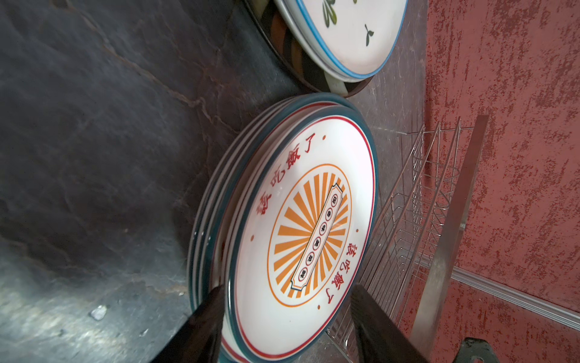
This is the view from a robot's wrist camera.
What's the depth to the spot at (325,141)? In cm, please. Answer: 14.9cm
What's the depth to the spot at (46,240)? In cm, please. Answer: 8.1cm
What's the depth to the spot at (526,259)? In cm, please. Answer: 56.9cm
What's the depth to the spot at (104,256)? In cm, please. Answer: 9.5cm
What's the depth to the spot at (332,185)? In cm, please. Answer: 17.5cm
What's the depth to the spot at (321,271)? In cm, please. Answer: 18.7cm
